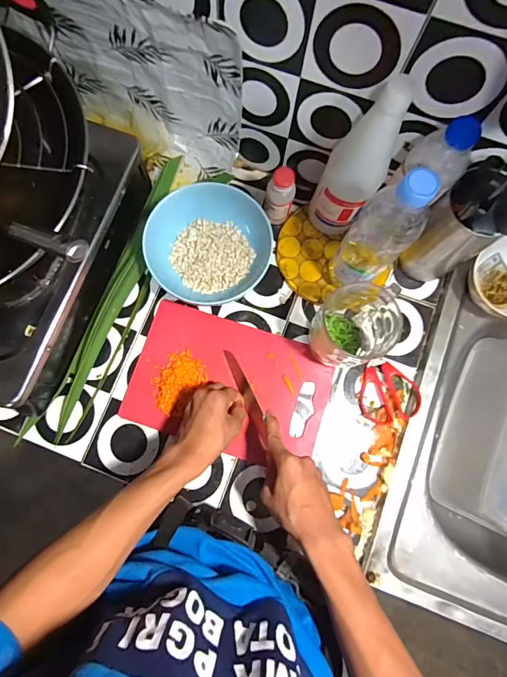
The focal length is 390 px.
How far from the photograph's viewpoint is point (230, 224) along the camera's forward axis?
580mm

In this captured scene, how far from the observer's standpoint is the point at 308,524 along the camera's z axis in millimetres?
414

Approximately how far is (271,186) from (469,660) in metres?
1.50

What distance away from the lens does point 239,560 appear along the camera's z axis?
0.43 m

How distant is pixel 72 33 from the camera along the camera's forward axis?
47.7 cm

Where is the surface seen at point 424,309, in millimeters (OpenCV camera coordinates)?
(255, -45, 598)

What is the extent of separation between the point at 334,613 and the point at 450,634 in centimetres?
116.8

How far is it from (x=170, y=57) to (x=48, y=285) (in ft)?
1.04

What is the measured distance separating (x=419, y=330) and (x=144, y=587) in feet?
1.58

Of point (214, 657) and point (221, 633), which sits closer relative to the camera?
point (214, 657)

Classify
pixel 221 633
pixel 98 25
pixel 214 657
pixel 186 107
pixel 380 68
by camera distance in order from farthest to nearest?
pixel 186 107 > pixel 98 25 > pixel 380 68 > pixel 221 633 > pixel 214 657

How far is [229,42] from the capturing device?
41.1cm

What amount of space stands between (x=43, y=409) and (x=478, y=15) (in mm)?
631

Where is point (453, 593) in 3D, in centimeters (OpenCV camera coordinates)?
(25.5, 32.6, 52.1)

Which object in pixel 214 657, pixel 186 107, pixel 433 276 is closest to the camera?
pixel 214 657

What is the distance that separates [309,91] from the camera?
45.3 cm

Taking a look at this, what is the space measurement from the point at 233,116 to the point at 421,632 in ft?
4.72

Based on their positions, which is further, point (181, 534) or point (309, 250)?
point (309, 250)

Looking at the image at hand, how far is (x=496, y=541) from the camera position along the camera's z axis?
0.66 meters

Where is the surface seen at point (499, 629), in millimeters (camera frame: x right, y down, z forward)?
(302, 358, 506)

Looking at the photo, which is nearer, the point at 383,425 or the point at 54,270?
the point at 54,270

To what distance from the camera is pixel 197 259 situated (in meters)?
0.56

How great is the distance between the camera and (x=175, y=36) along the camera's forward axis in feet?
1.40
